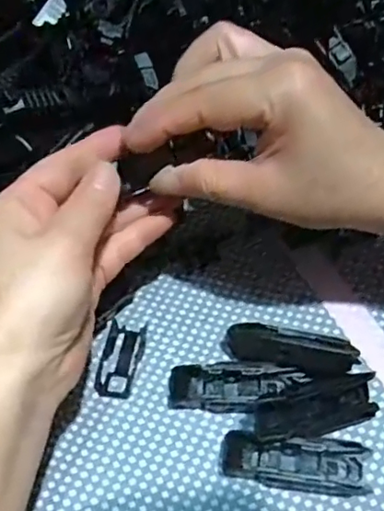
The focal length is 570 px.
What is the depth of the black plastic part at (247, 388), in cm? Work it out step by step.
Opposite edges: (167, 382), (310, 381)
Real size ≈ 7.1 cm
Size in pixels = √((310 − 167)² + (382 − 381)²) = 143 px
Distance from the camera = focal length × real size ÷ size in pixels = 570 × 7.1 ÷ 143 = 28.3 cm
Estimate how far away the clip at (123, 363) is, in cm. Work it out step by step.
Opposite edges: (129, 329), (109, 397)
Real size ≈ 3.8 cm
Size in pixels = √((129 − 109)² + (397 − 329)²) = 71 px
Distance from the camera = focal length × real size ÷ size in pixels = 570 × 3.8 ÷ 71 = 30.5 cm
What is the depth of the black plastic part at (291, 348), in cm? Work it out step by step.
Opposite edges: (224, 337), (360, 362)
Real size ≈ 7.1 cm
Size in pixels = √((360 − 224)² + (362 − 337)²) = 138 px
Distance from the camera = focal length × real size ÷ size in pixels = 570 × 7.1 ÷ 138 = 29.3 cm
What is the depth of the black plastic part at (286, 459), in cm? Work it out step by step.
Opposite edges: (221, 457), (363, 470)
Real size ≈ 6.6 cm
Size in pixels = √((363 − 221)² + (470 − 457)²) = 143 px
Distance from the camera = focal length × real size ÷ size in pixels = 570 × 6.6 ÷ 143 = 26.3 cm
